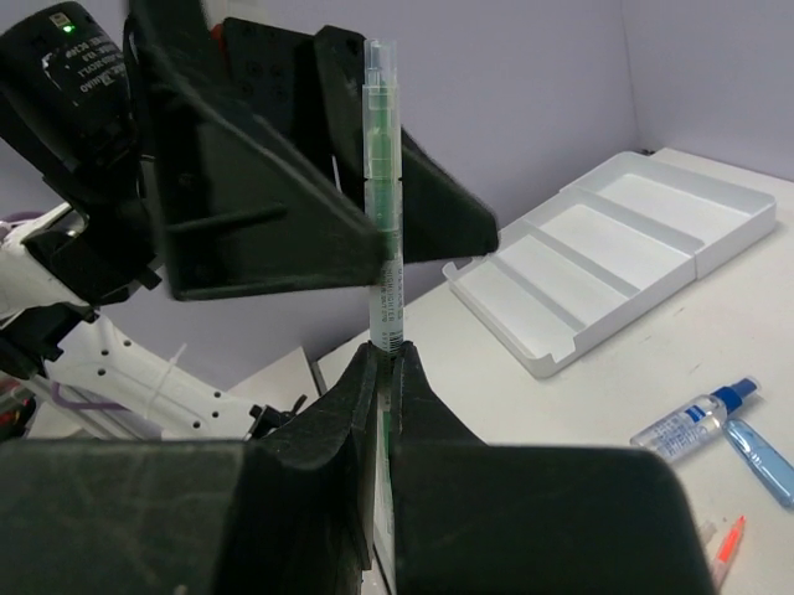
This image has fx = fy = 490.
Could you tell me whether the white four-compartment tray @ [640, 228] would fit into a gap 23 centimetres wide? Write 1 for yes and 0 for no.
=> 0
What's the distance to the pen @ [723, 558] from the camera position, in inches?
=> Approx. 15.0 inches
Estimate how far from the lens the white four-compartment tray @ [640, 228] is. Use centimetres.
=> Approx. 69.1 centimetres
